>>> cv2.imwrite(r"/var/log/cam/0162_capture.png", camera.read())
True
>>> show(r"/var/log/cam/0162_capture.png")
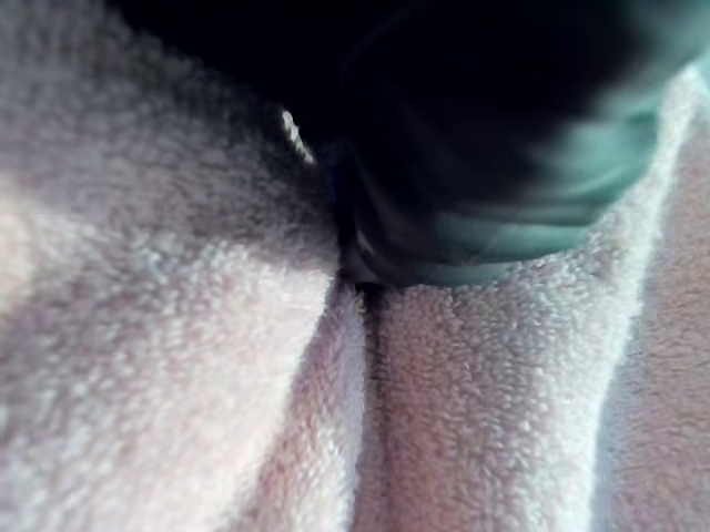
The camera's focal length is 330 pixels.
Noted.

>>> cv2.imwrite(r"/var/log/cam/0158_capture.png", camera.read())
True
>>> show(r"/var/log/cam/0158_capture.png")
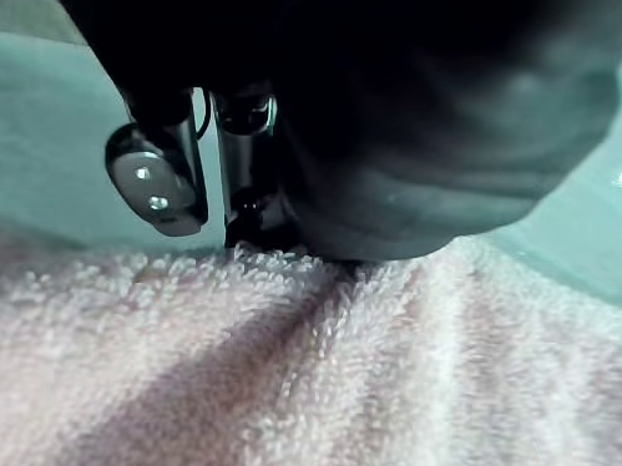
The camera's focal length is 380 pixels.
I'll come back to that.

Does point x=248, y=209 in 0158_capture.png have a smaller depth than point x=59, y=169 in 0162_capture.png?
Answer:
No.
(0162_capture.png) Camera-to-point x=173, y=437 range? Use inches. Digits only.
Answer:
2.8
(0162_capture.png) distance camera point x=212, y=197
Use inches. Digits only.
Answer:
3.0
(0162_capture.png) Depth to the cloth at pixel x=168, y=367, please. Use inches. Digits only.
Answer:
2.9
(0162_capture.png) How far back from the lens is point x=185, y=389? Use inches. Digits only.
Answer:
2.9
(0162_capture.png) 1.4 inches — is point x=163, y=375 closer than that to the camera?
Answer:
No.
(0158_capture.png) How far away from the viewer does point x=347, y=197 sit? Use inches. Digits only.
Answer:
3.5
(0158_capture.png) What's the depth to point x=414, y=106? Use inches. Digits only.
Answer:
2.7
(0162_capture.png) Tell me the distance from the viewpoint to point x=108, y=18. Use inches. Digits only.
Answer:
1.9
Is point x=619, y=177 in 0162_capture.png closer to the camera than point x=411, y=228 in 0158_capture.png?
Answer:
Yes.
